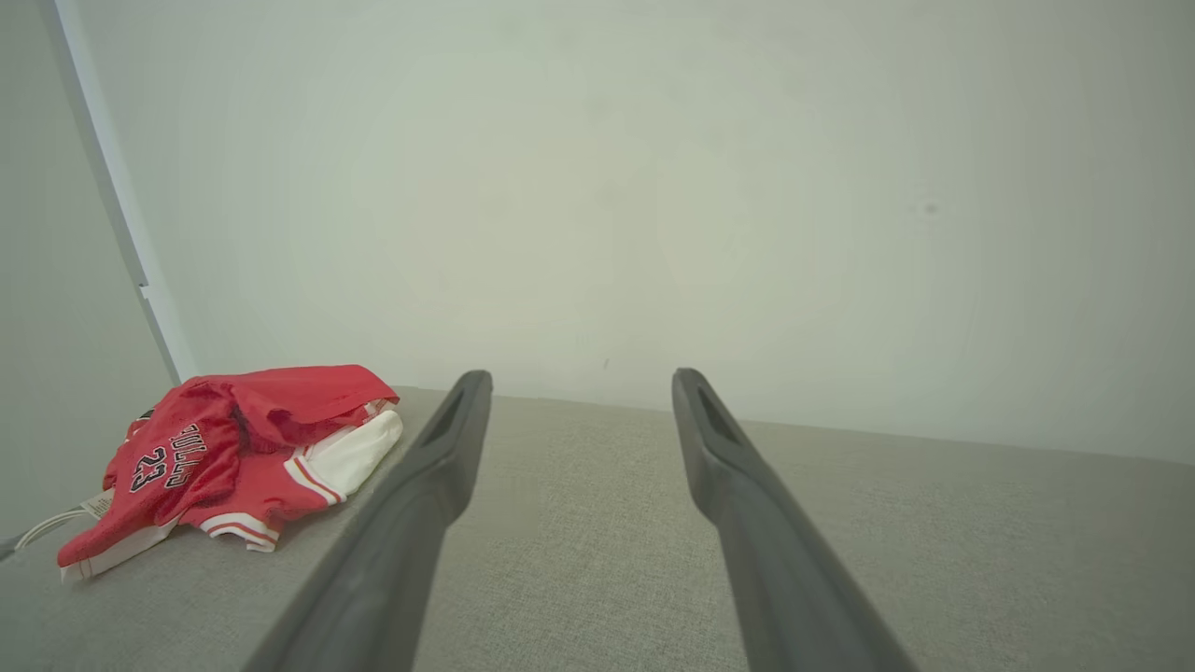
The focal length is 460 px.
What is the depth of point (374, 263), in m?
0.735
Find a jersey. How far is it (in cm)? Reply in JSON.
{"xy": [233, 440], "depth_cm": 41.2}
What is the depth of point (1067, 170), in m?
0.395
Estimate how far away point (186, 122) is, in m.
0.778
